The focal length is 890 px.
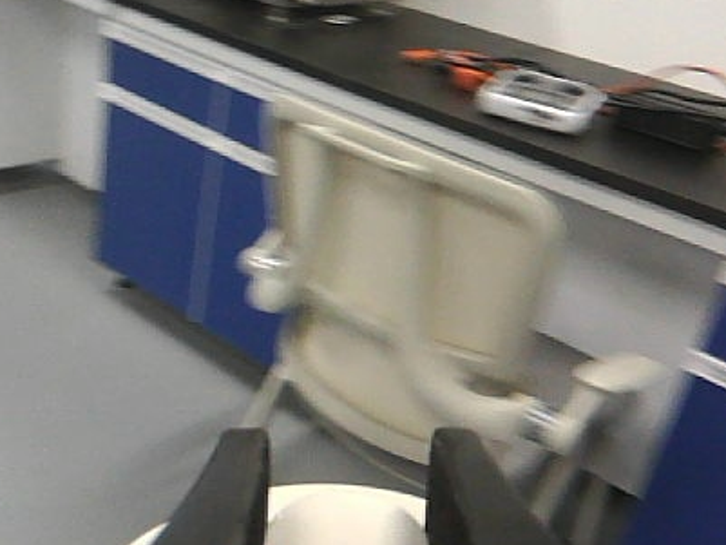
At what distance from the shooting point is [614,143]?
55.73 inches

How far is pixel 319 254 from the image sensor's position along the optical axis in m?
1.142

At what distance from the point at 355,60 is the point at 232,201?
0.439 metres

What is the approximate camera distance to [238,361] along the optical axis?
2142 millimetres

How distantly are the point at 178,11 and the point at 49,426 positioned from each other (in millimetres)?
894

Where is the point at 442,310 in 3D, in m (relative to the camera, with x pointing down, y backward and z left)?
(0.045, -1.033, -0.092)

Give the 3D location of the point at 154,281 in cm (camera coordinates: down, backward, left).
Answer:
(2.4, -215.6, 51.0)

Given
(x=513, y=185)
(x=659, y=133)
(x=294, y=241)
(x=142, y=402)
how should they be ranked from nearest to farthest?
(x=513, y=185) < (x=294, y=241) < (x=659, y=133) < (x=142, y=402)

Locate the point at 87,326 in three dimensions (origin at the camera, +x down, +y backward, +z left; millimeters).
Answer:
(137, -2196, 686)

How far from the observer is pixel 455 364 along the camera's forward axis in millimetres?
1054

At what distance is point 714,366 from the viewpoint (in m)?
1.280

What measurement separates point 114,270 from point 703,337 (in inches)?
58.93

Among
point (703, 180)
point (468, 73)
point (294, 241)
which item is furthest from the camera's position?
point (468, 73)

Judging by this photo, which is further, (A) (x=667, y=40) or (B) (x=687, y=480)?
(A) (x=667, y=40)

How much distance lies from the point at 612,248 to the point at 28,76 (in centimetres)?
185.8

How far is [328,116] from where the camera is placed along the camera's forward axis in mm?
1029

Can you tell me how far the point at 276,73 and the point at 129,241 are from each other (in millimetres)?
740

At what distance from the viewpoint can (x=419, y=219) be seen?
98.6 centimetres

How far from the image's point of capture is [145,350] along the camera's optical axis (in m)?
2.134

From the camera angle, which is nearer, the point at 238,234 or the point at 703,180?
the point at 703,180

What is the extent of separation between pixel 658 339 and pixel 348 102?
673 mm

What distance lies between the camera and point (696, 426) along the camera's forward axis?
132.2 centimetres

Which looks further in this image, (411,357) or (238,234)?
(238,234)
